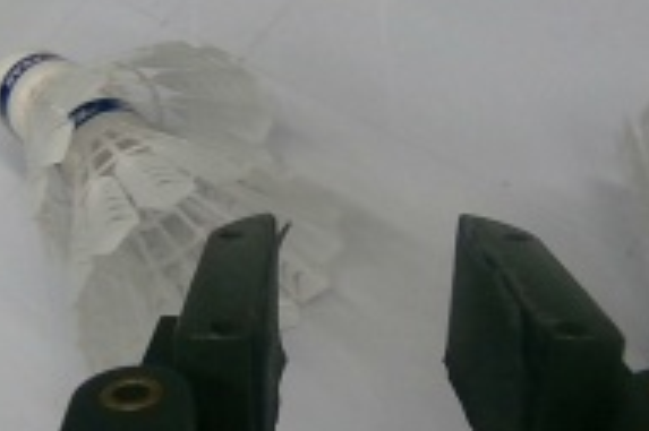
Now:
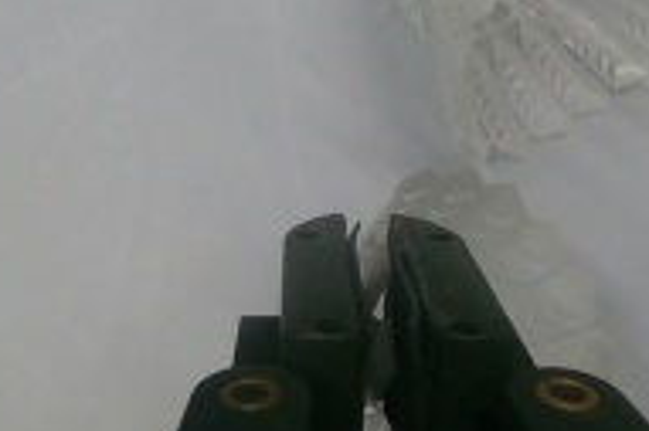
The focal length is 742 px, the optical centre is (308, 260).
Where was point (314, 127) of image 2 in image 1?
[11, 374]
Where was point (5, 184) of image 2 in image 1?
out of view
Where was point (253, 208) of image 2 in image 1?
out of view
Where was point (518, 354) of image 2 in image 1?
on the gripper
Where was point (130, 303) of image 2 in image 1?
out of view
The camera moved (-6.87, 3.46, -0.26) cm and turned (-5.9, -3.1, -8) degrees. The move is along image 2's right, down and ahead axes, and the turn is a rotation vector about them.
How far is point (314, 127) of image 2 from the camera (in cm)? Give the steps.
Match in image 1: (11, 374)
Lens distortion: small
Corrected for the turn = (11, 374) rotated by (5.9, 3.1, 8) degrees = (51, 257)
Parallax in x = 51 - 314 = -263 px
Pixels from centre = 51 - 308 = -257 px
Depth = (focal length · move right - pixels from centre · move ahead) / parallax = (742 · (-6.87) - (-257) · (-0.26)) / (-263) = (-5097.54 - 66.82) / (-263) = -5164.36 / (-263) = 19.6 cm
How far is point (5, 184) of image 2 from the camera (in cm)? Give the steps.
Match in image 1: out of view, so can't triangulate
Depth ≈ 20.2 cm
